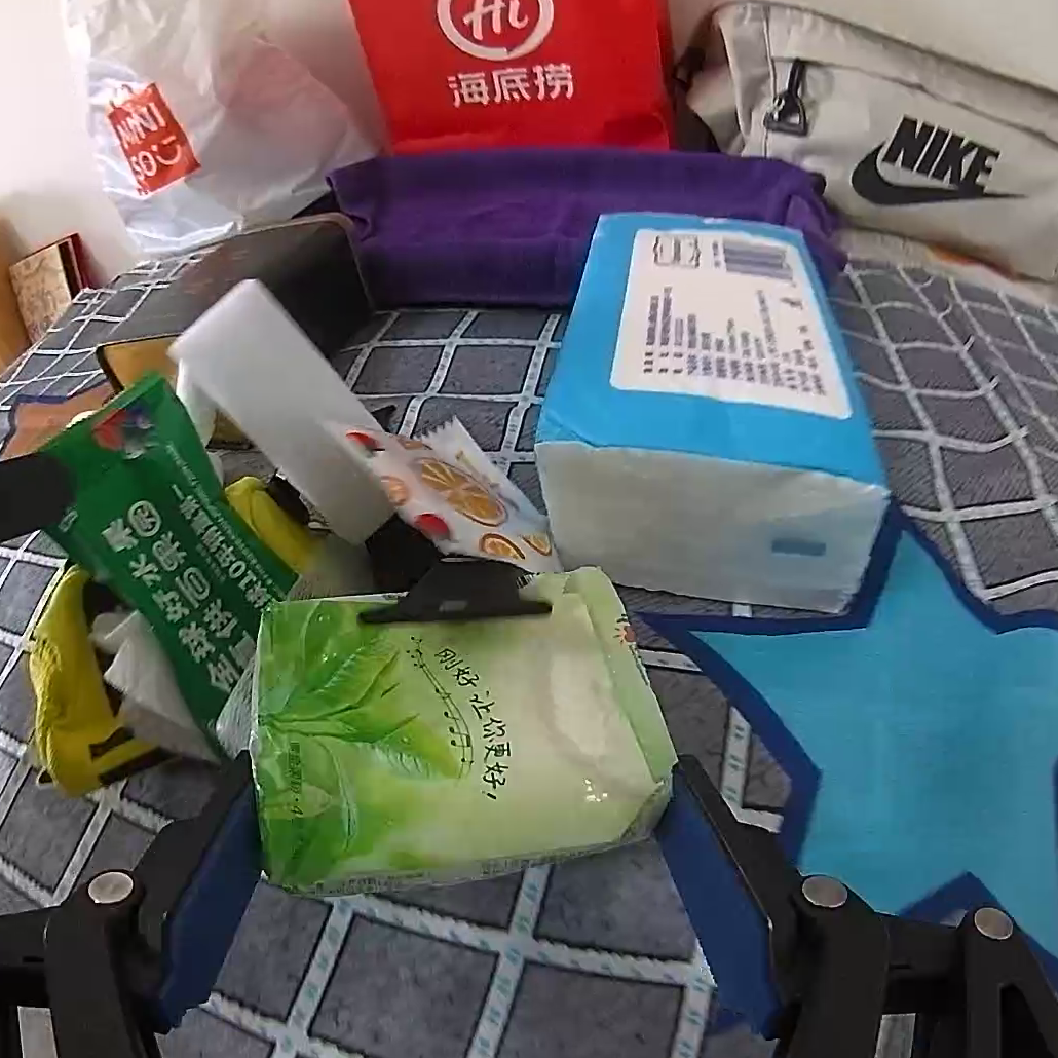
In image terms, the vertical direction the pale green tissue pack must move to reach the purple towel at column 486, row 225 is up.
toward the pale green tissue pack, the camera-relative depth direction for the Miniso bag at column 212, row 131: closer
If the blue star were picked up and set down at the pale green tissue pack, it would have traveled across the image to the left.
toward the blue star, the camera-relative depth direction for the Miniso bag at column 212, row 131: closer
Since the purple towel at column 486, row 225 won't move, the blue star must go to the left in the image to meet it.
the pale green tissue pack is the destination; in depth from the camera, the purple towel at column 486, row 225 goes closer
